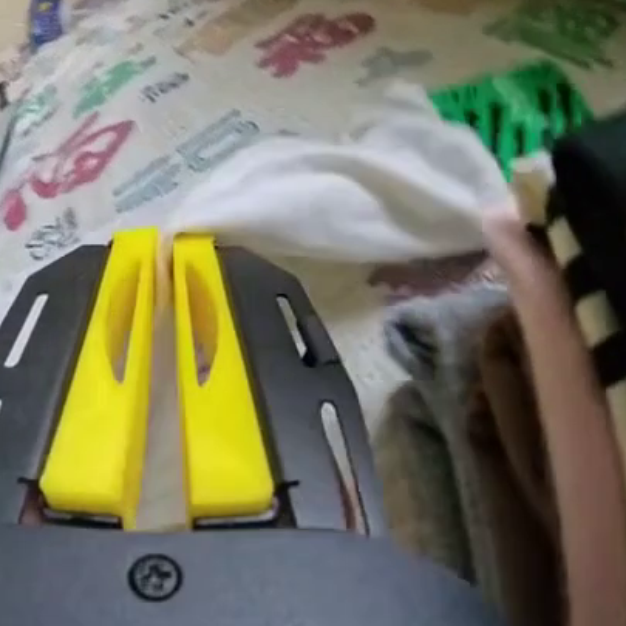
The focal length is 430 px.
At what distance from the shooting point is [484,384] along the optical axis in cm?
16.7

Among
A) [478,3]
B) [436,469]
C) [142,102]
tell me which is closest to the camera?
[436,469]

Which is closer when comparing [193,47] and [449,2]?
[449,2]

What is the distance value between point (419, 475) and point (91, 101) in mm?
885

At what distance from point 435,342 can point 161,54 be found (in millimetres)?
852

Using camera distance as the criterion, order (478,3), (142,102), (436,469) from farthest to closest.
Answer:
(142,102), (478,3), (436,469)

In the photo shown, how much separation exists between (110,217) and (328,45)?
1.201 feet

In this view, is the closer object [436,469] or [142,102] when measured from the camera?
[436,469]

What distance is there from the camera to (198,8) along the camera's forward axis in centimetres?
87.1

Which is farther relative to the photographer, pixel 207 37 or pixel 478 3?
pixel 207 37

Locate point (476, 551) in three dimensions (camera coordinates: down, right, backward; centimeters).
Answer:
(9.6, 7.2, -16.7)

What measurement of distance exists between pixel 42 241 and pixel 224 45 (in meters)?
0.47

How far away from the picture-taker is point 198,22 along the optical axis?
2.618 ft

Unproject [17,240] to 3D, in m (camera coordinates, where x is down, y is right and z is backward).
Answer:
(-0.094, -0.403, -0.497)

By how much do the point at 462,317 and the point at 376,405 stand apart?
83 millimetres

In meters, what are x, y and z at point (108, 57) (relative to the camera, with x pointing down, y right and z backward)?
(-0.660, -0.492, -0.903)

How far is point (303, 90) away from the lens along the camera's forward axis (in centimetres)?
47.1

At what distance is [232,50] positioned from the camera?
0.62 metres

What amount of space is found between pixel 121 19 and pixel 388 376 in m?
1.56

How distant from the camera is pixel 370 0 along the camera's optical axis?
0.57 metres

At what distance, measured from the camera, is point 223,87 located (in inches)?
21.60

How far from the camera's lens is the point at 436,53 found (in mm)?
430

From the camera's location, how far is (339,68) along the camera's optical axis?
1.559 ft
